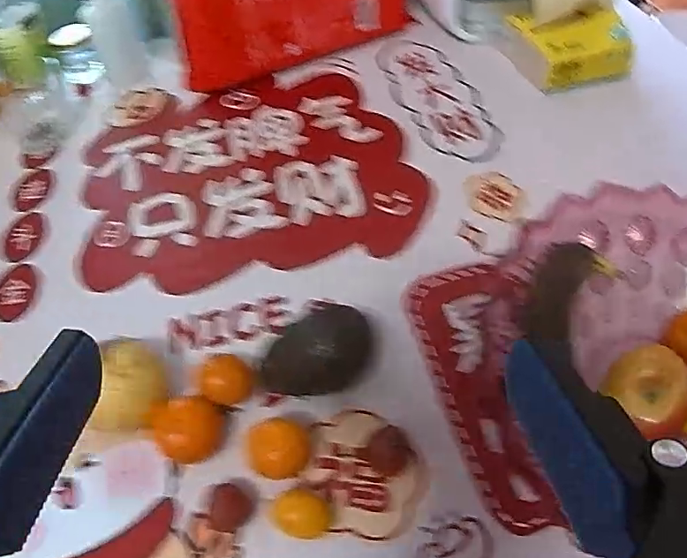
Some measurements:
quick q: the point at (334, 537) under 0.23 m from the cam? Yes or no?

No

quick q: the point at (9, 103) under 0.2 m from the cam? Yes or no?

No

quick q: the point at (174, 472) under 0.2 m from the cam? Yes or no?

No

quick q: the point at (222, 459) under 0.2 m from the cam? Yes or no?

No

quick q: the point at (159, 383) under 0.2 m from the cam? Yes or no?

No

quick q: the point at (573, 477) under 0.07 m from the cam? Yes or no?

No

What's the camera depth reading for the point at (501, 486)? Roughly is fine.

Approx. 0.32 m

